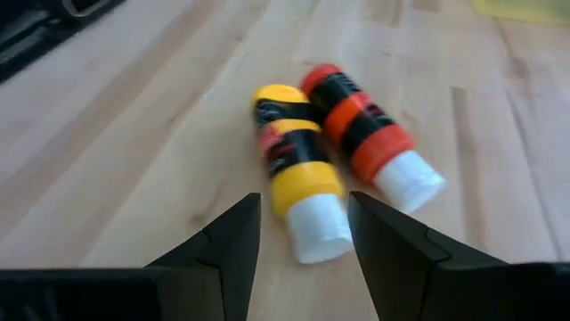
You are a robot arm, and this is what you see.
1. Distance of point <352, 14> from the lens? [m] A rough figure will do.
0.30 metres
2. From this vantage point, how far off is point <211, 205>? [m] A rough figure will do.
0.16 metres
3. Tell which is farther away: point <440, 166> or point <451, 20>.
point <451, 20>
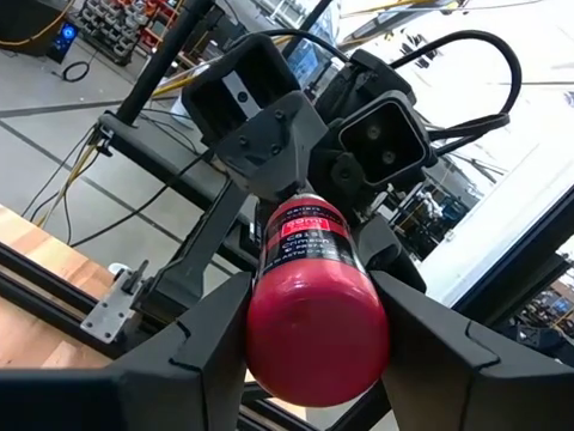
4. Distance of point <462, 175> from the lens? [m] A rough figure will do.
4.80 metres
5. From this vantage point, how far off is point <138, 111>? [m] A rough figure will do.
1.00 metres
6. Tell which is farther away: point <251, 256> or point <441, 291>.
point <441, 291>
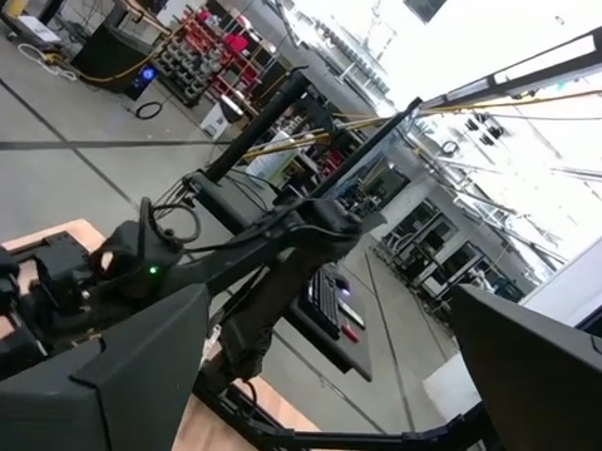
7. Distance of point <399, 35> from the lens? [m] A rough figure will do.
4.76 metres
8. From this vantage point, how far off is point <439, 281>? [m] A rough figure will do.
5.46 metres
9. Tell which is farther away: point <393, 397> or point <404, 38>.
point <404, 38>
